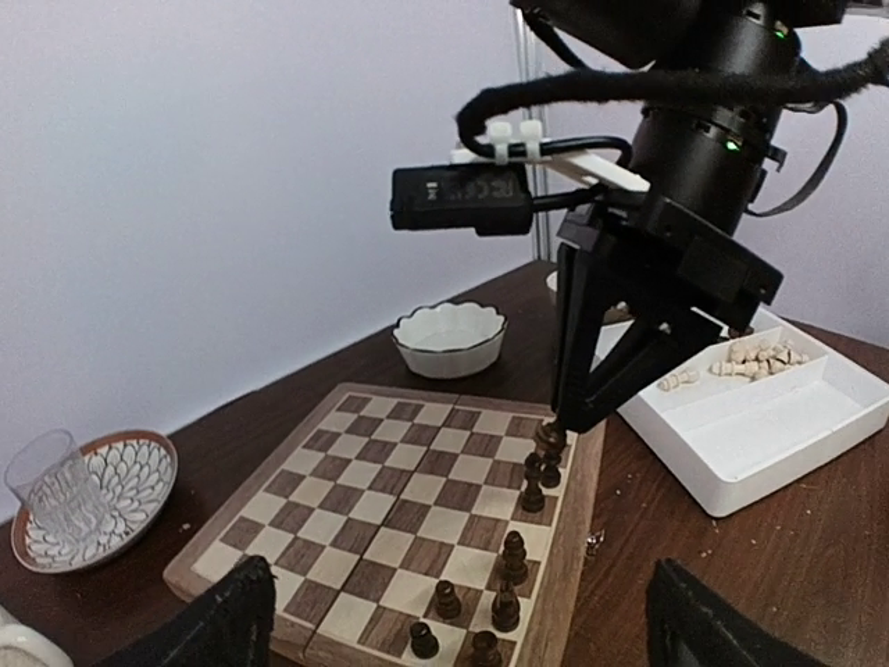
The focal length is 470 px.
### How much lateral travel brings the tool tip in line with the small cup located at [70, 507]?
35 centimeters left, more or less.

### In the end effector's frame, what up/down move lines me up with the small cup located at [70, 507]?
The up/down offset of the small cup located at [70, 507] from the tool axis, in gripper coordinates, is 17 centimeters down.

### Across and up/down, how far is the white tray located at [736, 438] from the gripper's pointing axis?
To line the gripper up with the white tray located at [736, 438] in its own frame, it should move 26 centimeters right and 15 centimeters down.

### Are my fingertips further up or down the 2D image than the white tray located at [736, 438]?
In the 2D image, the fingertips appear further down.

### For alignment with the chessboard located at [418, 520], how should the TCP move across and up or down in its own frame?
The gripper should go 3 centimeters left and 16 centimeters down.

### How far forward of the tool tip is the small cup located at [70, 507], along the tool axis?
15 centimeters ahead.

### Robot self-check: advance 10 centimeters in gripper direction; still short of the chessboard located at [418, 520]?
yes

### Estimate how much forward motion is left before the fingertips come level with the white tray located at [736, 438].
I'd say 25 centimeters.

